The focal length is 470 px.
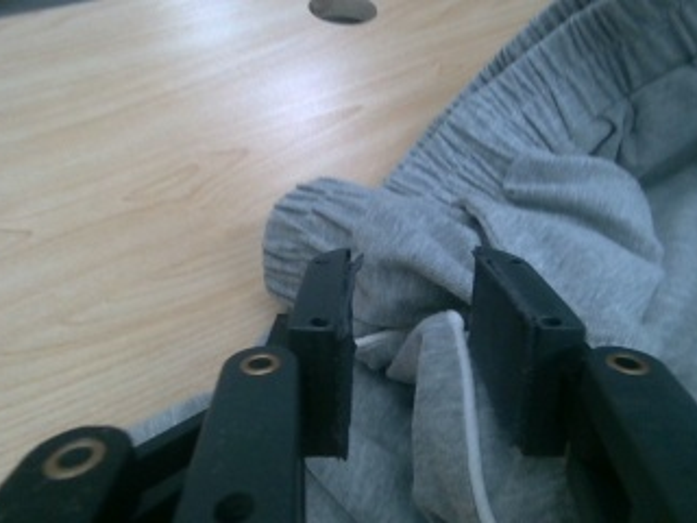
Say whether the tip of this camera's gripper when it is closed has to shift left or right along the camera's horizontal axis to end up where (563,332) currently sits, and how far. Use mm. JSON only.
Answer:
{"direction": "right", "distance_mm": 20}

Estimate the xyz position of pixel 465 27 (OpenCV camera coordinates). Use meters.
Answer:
(0.084, -0.168, 0.334)

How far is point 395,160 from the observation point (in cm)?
24.0

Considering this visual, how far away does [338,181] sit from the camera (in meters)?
0.164

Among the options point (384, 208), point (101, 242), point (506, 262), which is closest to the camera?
point (506, 262)

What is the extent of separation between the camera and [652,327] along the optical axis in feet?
0.497

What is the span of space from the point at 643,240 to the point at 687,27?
9.1 cm

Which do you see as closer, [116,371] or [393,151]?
[116,371]

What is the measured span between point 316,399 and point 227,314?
11.1cm

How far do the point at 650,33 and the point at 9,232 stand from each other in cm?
27.1

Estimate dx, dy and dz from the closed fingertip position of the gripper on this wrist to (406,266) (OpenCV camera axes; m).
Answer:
(0.002, -0.006, 0.012)

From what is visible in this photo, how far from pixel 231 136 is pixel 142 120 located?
47 millimetres

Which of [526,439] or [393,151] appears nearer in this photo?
[526,439]

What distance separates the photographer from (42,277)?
0.605 ft

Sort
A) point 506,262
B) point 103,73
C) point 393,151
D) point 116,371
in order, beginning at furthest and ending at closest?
point 103,73
point 393,151
point 116,371
point 506,262

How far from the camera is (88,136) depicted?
0.236 metres

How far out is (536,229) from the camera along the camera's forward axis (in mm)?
167

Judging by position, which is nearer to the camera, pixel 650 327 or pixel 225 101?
pixel 650 327

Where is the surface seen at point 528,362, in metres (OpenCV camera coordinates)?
(0.029, 0.016, 0.076)

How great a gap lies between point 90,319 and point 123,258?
2.9cm

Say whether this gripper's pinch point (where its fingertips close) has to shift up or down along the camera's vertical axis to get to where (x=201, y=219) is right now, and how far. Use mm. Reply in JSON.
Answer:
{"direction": "up", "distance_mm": 26}

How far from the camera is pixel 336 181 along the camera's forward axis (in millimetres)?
165

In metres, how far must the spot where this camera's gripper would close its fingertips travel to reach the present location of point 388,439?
0.050

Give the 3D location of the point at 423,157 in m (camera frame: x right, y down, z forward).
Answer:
(0.033, -0.046, 0.208)

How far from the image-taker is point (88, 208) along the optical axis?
208 millimetres

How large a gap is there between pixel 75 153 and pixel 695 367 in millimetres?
259

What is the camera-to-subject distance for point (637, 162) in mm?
197
